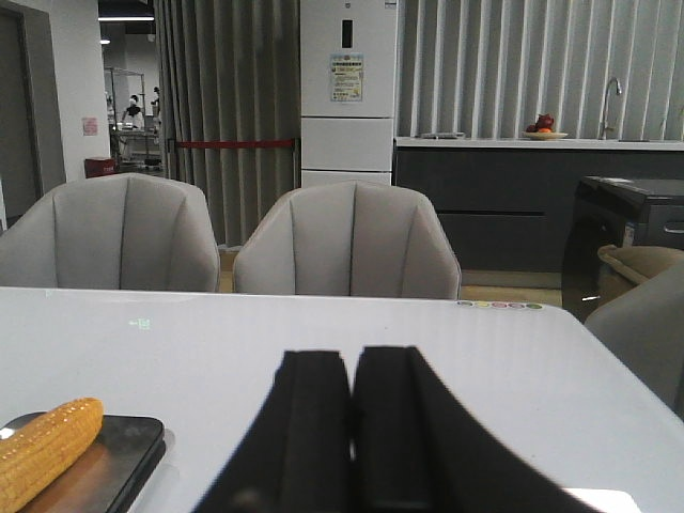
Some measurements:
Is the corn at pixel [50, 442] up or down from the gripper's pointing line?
Down.
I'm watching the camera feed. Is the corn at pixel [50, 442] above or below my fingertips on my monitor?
Below.
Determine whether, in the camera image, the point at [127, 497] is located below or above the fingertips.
Below.
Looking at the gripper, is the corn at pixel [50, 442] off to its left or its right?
left
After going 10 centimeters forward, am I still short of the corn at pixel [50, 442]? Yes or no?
Yes.
